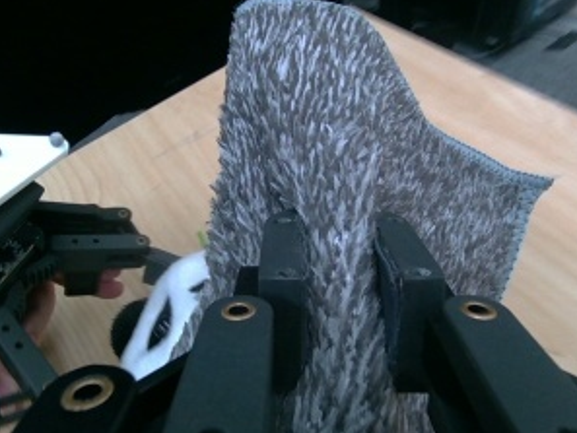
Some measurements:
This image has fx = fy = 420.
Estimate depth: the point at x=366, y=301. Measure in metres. 0.081 meters
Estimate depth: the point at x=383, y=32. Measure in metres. 0.453 meters
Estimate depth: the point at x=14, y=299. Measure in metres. 0.200 meters
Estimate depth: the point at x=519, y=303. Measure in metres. 0.257 meters
